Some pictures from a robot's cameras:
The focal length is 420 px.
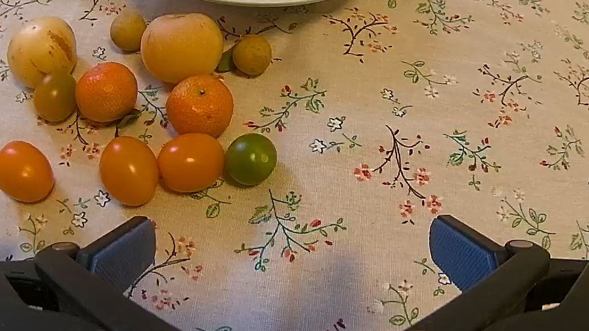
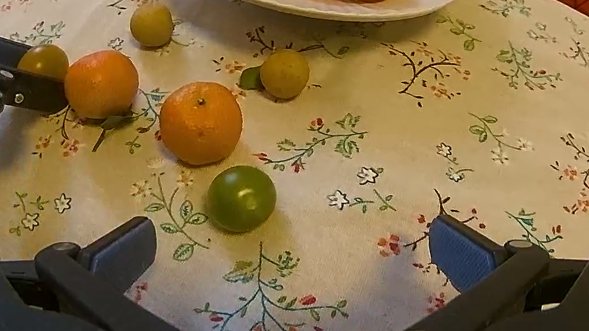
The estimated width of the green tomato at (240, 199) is 1.1 inches.
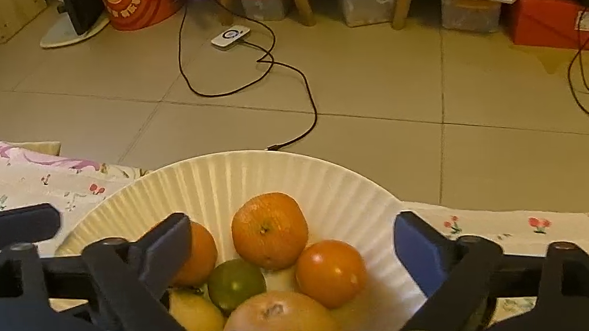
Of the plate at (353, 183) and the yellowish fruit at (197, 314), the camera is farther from the plate.
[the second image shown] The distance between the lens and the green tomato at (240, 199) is 6.4 inches.
